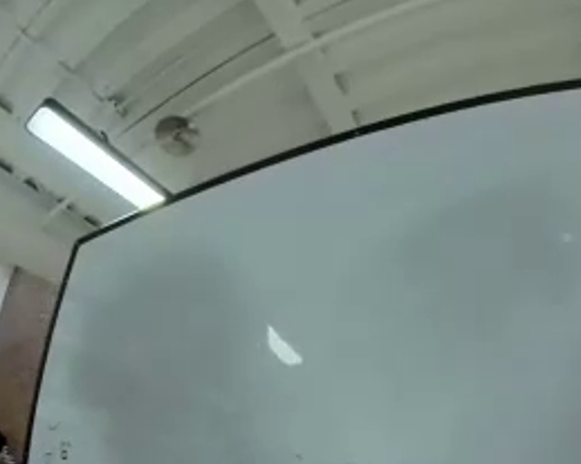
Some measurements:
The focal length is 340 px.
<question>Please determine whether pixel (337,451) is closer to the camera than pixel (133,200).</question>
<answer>yes</answer>
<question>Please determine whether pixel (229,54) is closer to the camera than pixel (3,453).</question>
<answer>yes</answer>
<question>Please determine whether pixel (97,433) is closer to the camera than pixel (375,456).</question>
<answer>no</answer>
